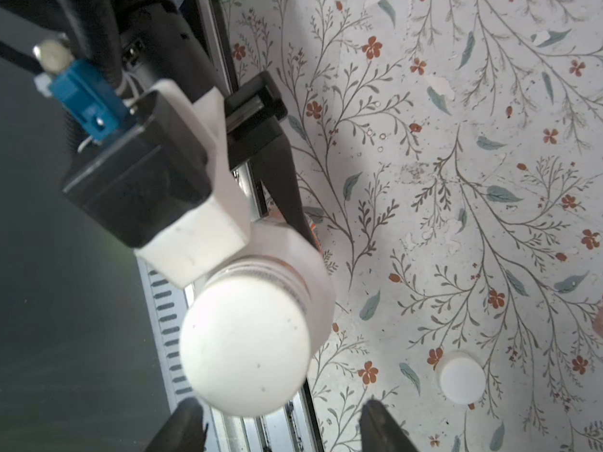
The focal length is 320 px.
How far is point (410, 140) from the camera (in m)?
0.30
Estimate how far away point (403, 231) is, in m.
0.30
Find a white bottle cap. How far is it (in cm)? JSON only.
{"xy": [462, 379], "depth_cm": 28.3}
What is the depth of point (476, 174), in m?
0.30
